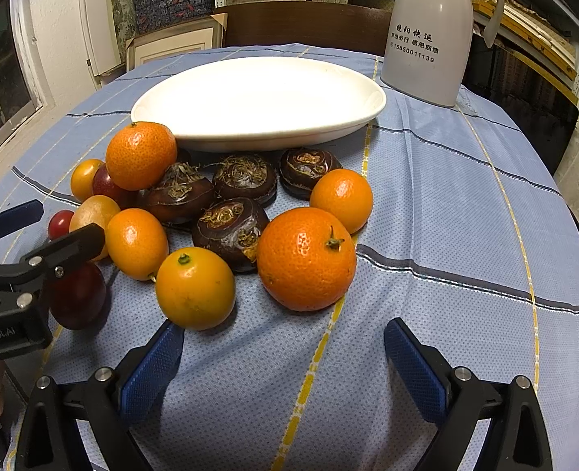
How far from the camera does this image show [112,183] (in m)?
0.135

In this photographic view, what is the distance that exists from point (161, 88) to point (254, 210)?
238 mm

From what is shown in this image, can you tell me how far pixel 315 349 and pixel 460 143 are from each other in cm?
28.3

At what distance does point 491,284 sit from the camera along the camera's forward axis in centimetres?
12.4

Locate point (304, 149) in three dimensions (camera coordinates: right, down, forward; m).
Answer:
(0.010, -0.060, 0.165)

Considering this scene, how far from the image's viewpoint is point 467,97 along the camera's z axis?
0.352 m

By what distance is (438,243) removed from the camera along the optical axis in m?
0.144

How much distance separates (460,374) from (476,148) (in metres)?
0.290

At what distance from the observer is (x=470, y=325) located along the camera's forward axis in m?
0.109

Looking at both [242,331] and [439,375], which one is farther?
[242,331]

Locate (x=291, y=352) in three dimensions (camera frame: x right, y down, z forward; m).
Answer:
(0.001, 0.053, 0.105)

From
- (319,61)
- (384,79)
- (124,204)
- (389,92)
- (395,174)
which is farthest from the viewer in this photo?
(384,79)

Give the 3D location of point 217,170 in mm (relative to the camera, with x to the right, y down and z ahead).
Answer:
(-45, -42, 151)

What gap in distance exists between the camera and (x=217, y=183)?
0.147m

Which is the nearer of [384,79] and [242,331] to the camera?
[242,331]

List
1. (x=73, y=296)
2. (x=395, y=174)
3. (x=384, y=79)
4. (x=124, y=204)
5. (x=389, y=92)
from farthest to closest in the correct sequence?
1. (x=384, y=79)
2. (x=389, y=92)
3. (x=395, y=174)
4. (x=124, y=204)
5. (x=73, y=296)

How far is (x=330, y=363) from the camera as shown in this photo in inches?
4.02

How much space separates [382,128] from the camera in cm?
23.2

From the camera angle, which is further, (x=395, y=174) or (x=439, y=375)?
(x=395, y=174)

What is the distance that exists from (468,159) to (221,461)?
0.319m

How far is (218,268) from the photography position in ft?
0.322

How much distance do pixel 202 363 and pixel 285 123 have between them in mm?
204
